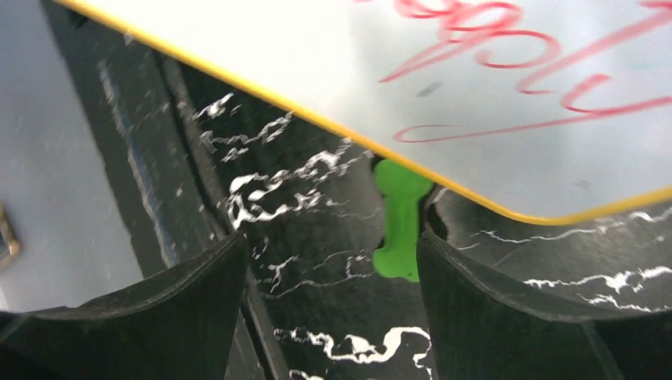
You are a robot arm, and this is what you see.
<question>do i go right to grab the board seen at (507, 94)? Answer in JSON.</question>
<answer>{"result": true}</answer>
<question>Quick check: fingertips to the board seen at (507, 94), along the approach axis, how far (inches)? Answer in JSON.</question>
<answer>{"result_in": 0.9}</answer>
